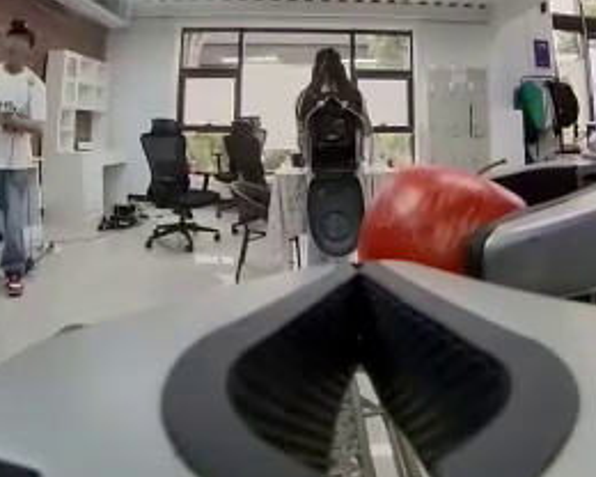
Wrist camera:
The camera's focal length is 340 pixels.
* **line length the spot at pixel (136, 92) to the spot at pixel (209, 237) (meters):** 2.3
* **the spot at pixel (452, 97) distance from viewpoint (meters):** 3.9
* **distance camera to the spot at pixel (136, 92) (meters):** 3.9
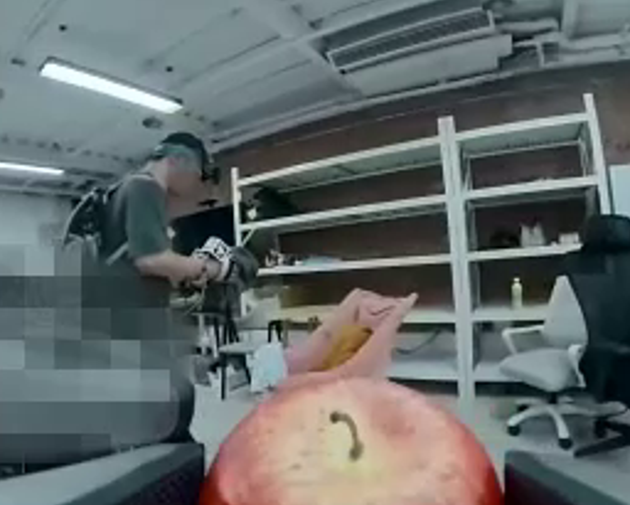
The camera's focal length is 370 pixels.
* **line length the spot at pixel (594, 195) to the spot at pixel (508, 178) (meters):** 0.6
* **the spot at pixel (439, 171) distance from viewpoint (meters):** 2.7
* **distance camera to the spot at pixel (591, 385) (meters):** 1.2
